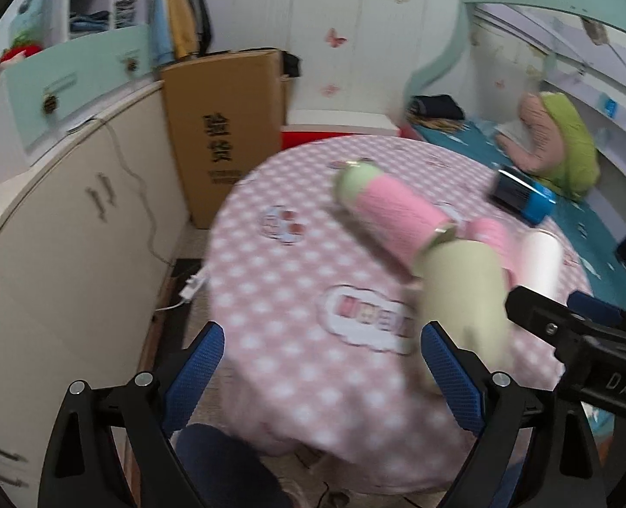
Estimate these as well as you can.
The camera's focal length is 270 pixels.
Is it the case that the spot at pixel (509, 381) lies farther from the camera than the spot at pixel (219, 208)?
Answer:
No.
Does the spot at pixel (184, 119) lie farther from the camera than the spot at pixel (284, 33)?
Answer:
No.
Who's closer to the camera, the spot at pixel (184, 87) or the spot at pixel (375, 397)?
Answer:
spot at pixel (375, 397)
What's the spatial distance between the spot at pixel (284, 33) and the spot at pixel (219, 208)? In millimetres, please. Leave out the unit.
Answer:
1104
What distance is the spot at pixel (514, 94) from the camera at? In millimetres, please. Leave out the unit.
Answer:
1296
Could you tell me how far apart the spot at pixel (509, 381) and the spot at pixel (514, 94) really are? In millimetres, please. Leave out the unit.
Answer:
2285
